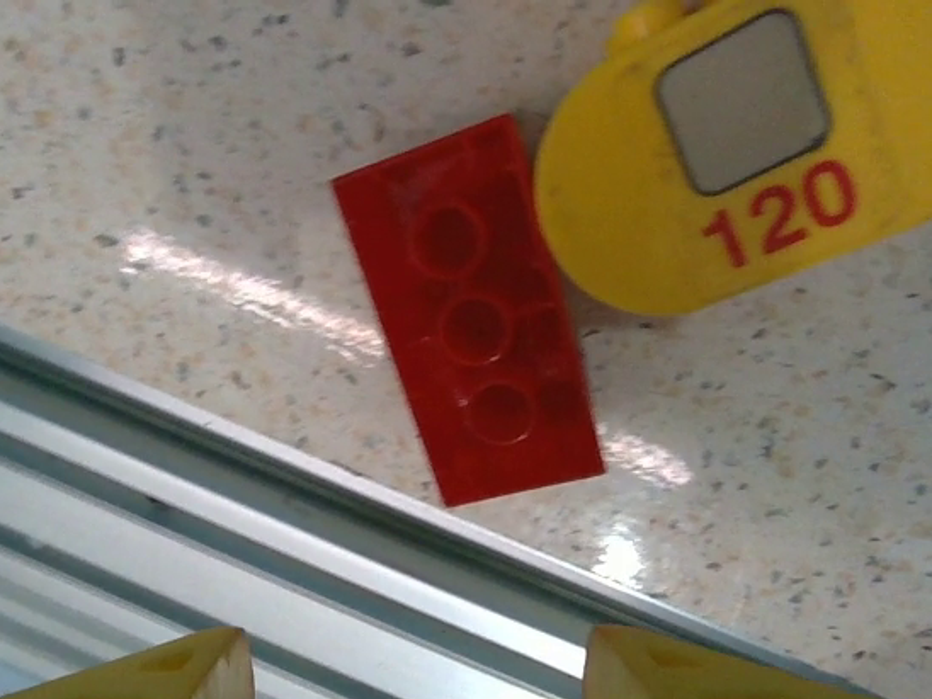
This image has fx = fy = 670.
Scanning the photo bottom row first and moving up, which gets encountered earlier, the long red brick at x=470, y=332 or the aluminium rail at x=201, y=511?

The aluminium rail

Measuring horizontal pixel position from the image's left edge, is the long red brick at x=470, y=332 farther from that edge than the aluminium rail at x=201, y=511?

Yes

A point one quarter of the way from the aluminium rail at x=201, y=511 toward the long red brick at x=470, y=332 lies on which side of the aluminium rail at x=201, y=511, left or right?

Right

